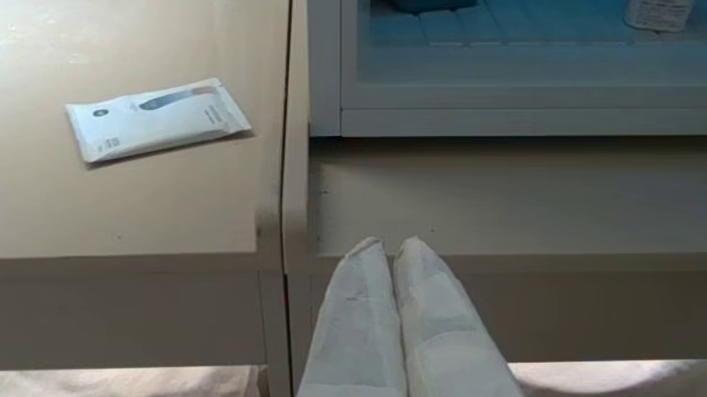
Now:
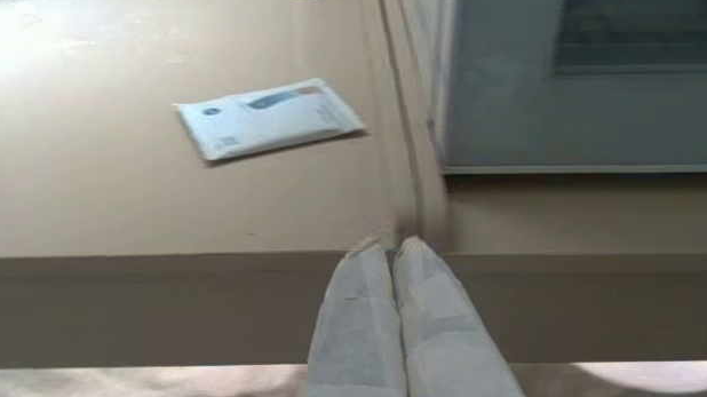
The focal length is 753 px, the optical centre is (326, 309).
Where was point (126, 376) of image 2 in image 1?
[42, 379]
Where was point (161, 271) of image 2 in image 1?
[24, 275]
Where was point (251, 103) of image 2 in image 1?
[142, 104]
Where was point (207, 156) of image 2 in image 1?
[87, 158]
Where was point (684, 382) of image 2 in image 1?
[596, 382]
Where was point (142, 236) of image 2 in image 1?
[6, 239]
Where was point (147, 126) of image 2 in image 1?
[37, 127]
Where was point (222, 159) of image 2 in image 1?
[102, 161]
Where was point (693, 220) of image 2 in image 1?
[564, 220]
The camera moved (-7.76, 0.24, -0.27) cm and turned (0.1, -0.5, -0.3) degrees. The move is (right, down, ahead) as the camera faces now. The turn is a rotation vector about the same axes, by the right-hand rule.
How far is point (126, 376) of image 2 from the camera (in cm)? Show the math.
Same point in image 1: (42, 379)
Lens distortion: small
Corrected for the turn = (42, 379) rotated by (-0.1, 0.5, 0.3) degrees = (49, 379)
Disparity in x = 49 - 126 = -77 px
Pixels from centre = 49 - 326 = -277 px
Depth = (focal length * move right - pixels from centre * move ahead) / disparity = (753 * (-7.76) - (-277) * (-0.27)) / (-77) = (-5843.28 - 74.79) / (-77) = -5918.07 / (-77) = 76.9 cm
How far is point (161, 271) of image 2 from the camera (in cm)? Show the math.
Same point in image 1: (24, 275)
Lens distortion: small
Corrected for the turn = (24, 275) rotated by (-0.1, 0.5, 0.3) degrees = (32, 275)
Disparity in x = 32 - 161 = -129 px
Pixels from centre = 32 - 326 = -294 px
Depth = (focal length * move right - pixels from centre * move ahead) / disparity = (753 * (-7.76) - (-294) * (-0.27)) / (-129) = (-5843.28 - 79.38) / (-129) = -5922.66 / (-129) = 45.9 cm
